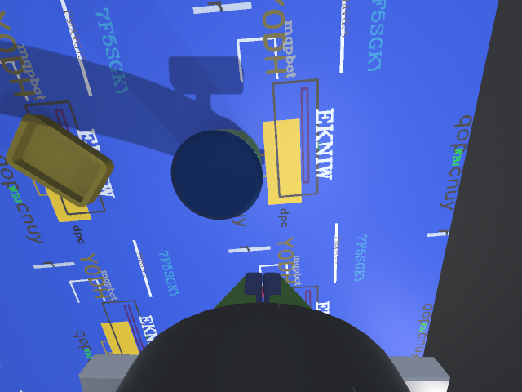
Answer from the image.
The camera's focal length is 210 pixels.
Input: Less than 30 centimeters from the camera: is that where the can at pixel (217, 173) is?
Output: yes
Input: Give the depth of the tray at pixel (59, 160) relative to the camera. (Unit: cm) Use a full sentence.
Output: Measured from the camera, the tray at pixel (59, 160) is 26.6 centimeters away.
Input: Estimate how far from the lens the spot at (447, 102) is. (Unit: cm) Use a full sentence.
Output: The distance from the camera to the spot at (447, 102) is 25.6 centimeters.
Input: Next, the distance between the spot at (117, 143) and the spot at (319, 136). (Unit: cm) Use a full sentence.
Output: Between the spot at (117, 143) and the spot at (319, 136), the distance is 25.3 centimeters.
Input: Which has the larger depth value, the spot at (398, 43) or the spot at (91, 327)? Use a full sentence.
Output: From the camera's viewpoint, the farther of the spot at (398, 43) and the spot at (91, 327) is the spot at (91, 327).
